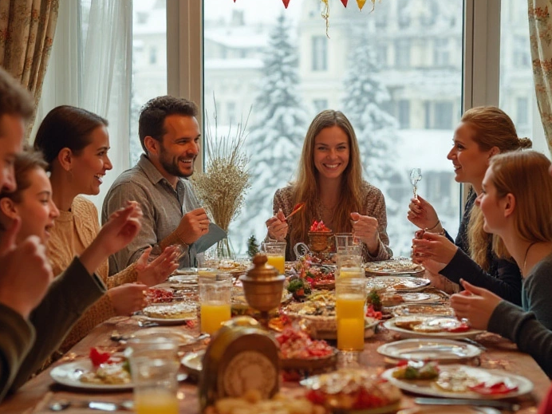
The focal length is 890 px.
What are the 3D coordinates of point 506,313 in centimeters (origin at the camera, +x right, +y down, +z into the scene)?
(57, 26, 219)

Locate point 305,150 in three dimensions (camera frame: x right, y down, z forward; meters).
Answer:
(0.16, -0.31, 4.82)

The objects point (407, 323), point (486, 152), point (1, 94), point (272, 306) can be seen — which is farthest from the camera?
point (486, 152)

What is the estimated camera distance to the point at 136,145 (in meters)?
5.42

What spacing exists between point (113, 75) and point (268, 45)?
3.08 feet

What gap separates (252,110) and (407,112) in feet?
3.07

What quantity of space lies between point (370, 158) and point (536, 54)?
3.69 ft

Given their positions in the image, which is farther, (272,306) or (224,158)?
(224,158)

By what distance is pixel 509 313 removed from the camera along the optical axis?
218 cm

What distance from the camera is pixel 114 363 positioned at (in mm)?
1978

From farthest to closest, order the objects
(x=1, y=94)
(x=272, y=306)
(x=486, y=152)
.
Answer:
(x=486, y=152)
(x=272, y=306)
(x=1, y=94)

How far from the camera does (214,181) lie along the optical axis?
14.3 feet

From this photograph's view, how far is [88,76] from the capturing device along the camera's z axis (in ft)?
17.2

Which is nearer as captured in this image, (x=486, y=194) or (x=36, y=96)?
(x=486, y=194)

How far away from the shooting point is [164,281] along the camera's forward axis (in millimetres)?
3497

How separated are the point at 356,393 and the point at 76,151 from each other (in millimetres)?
2096

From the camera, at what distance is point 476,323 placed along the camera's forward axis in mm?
2246

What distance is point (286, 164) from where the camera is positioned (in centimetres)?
547

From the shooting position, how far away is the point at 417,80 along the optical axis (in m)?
5.35

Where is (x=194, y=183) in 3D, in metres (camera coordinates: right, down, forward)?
(-0.41, -0.12, 4.52)

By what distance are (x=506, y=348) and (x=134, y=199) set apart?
2411 millimetres

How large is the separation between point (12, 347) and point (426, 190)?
4187 mm

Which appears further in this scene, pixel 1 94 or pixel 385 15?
pixel 385 15
